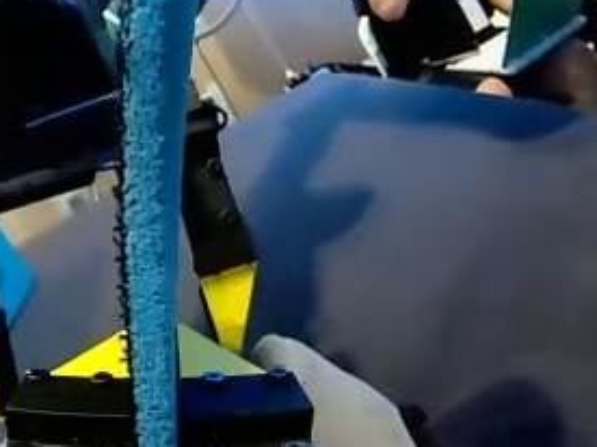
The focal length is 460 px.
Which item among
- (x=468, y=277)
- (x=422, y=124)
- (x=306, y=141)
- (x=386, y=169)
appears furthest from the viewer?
(x=306, y=141)

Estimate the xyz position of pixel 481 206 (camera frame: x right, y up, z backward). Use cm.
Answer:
(14.1, 0.8, -33.0)

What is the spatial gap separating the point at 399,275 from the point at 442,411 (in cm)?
12.0

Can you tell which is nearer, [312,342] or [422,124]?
[312,342]

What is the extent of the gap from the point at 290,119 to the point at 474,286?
0.549 metres

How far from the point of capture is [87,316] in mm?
456

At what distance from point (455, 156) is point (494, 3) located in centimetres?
121.0

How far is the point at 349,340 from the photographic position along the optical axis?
282mm

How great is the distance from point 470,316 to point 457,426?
7.3cm

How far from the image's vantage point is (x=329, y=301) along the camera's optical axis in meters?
0.324

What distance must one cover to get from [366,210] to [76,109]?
29.1cm

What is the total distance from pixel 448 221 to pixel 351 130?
0.929ft

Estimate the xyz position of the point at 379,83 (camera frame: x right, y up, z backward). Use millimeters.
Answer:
(137, 215, -702)

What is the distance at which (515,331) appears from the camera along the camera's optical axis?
226mm

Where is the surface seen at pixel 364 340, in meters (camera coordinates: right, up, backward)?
(0.043, -0.072, -0.277)

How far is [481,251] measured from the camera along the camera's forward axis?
292mm

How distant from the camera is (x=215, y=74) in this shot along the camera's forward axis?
209.3 centimetres

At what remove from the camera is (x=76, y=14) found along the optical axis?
11.9 cm

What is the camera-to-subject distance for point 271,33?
198.6 cm

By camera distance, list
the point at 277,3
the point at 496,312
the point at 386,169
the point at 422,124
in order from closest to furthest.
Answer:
1. the point at 496,312
2. the point at 386,169
3. the point at 422,124
4. the point at 277,3

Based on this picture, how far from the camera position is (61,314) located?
19.16 inches

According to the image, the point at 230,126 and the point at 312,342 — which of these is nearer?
the point at 312,342

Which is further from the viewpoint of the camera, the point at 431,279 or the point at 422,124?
the point at 422,124
